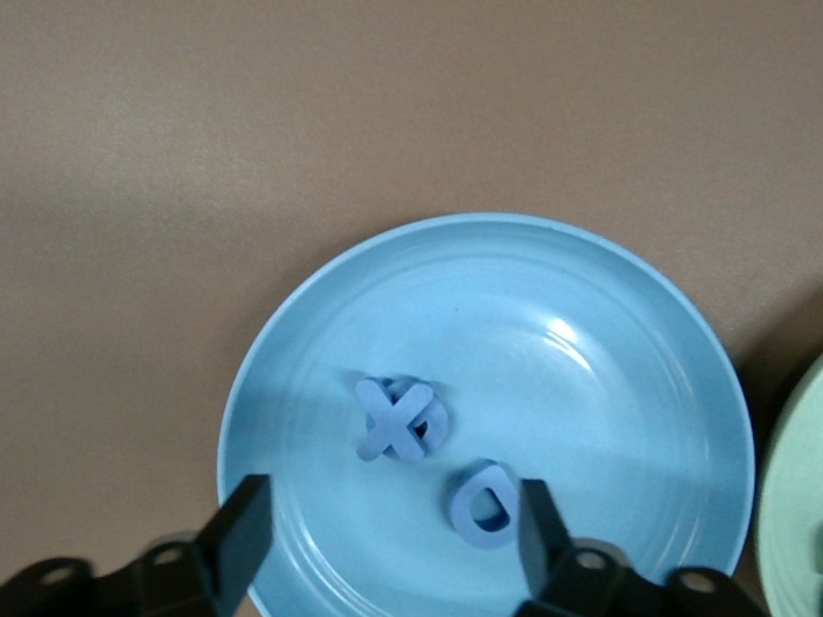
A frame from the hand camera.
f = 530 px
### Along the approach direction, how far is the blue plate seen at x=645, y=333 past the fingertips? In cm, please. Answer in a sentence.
Depth-wise, along the approach, the blue plate seen at x=645, y=333 lies in front of the fingers by 4.2 cm.

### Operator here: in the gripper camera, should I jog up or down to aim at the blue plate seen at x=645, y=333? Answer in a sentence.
In image space, the end effector points at the blue plate seen at x=645, y=333 after moving up.

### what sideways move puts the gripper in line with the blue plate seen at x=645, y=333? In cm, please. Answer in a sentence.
The left/right gap between the gripper fingers and the blue plate seen at x=645, y=333 measures 9.2 cm to the right.

